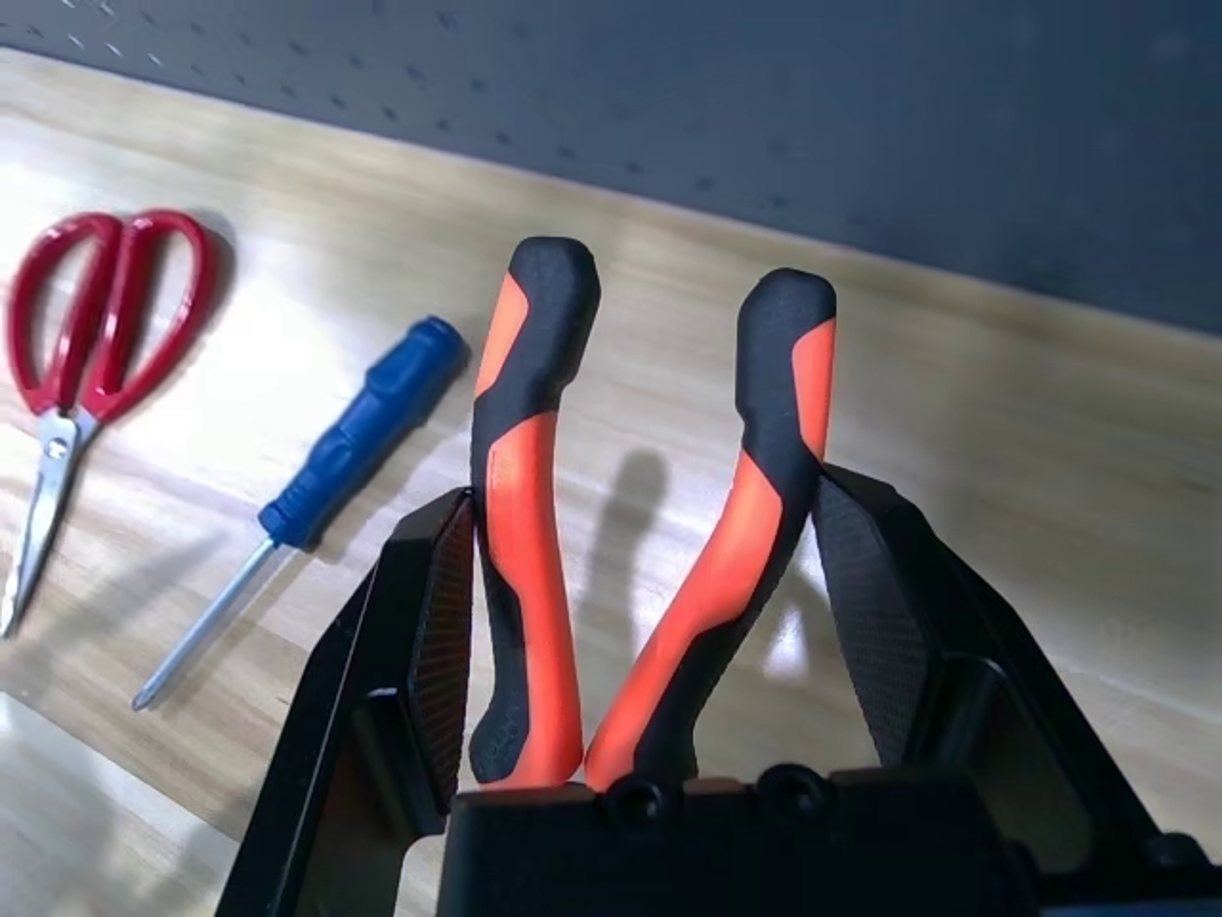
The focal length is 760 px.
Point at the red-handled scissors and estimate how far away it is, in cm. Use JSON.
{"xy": [83, 390], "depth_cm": 28.3}
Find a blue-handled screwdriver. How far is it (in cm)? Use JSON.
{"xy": [405, 383], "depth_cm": 24.4}
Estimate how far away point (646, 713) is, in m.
0.115
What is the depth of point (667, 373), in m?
0.246
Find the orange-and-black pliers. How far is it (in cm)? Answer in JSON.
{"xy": [527, 744], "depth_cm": 12.0}
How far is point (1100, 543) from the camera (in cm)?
21.2
